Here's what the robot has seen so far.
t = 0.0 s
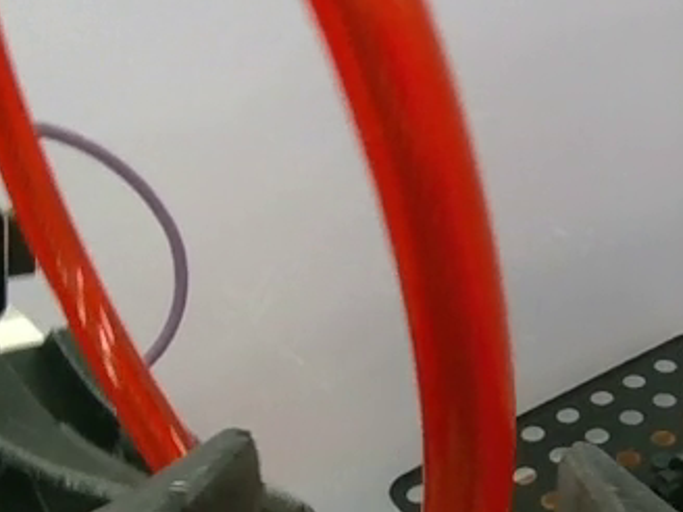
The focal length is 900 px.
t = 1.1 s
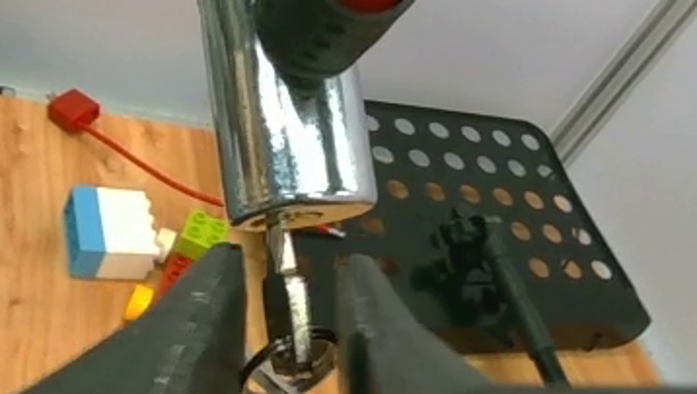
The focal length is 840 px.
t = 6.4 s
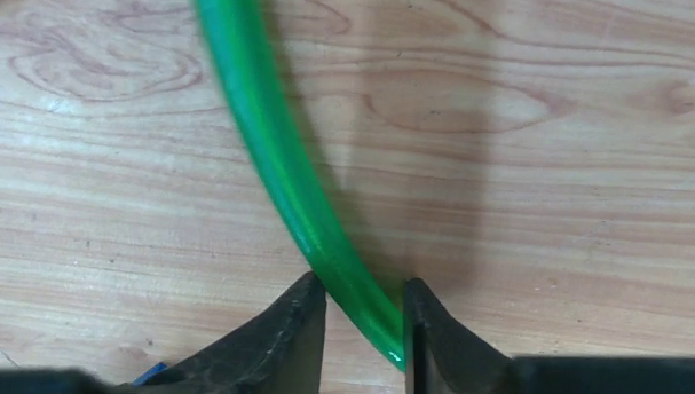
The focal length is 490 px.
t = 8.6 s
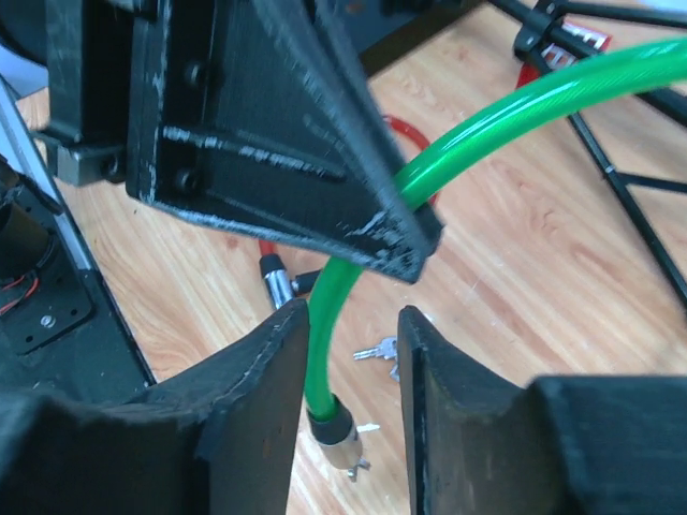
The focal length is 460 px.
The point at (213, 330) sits 16 in from the camera.
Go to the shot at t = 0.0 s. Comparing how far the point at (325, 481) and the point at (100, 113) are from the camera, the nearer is the point at (100, 113).
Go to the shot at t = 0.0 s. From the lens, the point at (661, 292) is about 37 in away.
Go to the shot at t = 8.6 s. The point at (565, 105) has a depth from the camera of 4 in.
